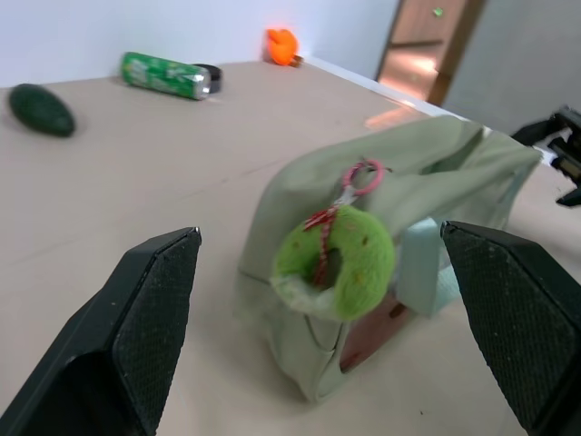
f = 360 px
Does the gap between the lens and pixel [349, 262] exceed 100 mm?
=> yes
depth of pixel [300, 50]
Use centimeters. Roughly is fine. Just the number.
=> 98
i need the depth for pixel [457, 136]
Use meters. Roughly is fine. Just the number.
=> 0.27
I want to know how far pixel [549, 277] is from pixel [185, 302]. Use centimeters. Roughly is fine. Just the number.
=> 8
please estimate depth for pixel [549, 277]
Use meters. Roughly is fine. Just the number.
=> 0.07
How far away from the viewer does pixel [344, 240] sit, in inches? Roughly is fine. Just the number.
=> 6
